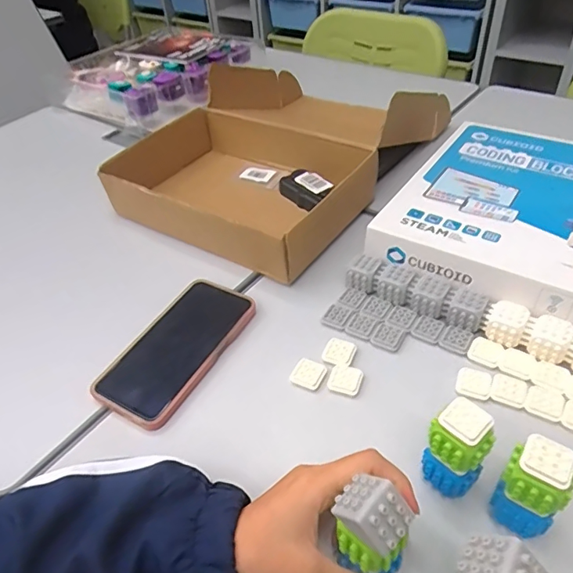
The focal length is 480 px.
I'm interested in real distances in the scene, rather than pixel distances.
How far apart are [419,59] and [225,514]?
1134 mm

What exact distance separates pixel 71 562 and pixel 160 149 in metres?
0.553

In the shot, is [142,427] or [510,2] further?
[510,2]

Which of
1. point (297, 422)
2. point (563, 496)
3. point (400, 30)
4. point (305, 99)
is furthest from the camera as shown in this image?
point (400, 30)

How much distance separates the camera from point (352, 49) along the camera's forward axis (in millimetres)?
1175

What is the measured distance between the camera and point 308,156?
656 millimetres

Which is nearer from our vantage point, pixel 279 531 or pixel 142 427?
pixel 279 531

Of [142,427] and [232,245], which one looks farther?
[232,245]

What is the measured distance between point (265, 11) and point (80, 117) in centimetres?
139.6

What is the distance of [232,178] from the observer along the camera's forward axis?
27.92 inches

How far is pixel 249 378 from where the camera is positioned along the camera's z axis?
1.472 feet

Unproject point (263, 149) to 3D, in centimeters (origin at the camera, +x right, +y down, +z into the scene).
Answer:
(-3.5, -20.8, 72.8)

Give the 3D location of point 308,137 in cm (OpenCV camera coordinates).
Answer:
(2.9, -19.3, 62.0)

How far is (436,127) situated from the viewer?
729 millimetres

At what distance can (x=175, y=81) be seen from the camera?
0.840 meters

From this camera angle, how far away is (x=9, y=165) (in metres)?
0.945

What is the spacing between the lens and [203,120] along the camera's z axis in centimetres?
71.3

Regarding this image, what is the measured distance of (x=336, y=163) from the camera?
2.021ft

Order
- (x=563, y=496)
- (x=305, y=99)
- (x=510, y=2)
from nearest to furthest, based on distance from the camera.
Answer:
(x=563, y=496) < (x=305, y=99) < (x=510, y=2)

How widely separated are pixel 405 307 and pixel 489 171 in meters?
0.216

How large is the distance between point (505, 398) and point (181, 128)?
55.4cm

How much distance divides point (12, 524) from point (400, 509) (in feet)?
0.811

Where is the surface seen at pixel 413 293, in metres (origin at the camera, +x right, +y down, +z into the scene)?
(0.126, 0.007, 0.477)
